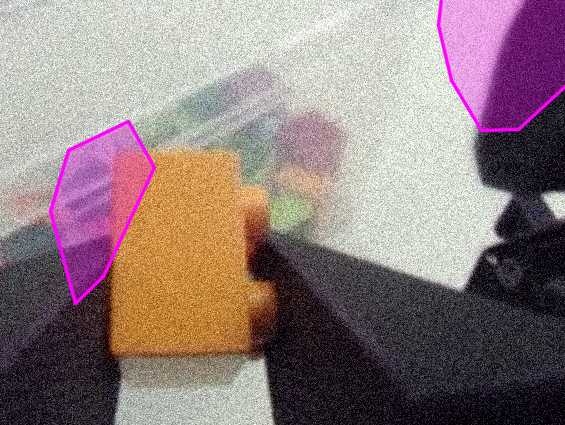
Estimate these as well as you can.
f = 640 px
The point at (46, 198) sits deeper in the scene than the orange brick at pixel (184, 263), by 85 millimeters.
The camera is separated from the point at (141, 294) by 89 millimeters.
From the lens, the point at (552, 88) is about 156 millimeters away.
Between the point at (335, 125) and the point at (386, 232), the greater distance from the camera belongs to the point at (386, 232).
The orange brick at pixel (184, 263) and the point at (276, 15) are 342 millimeters apart.
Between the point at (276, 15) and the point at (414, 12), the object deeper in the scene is the point at (276, 15).
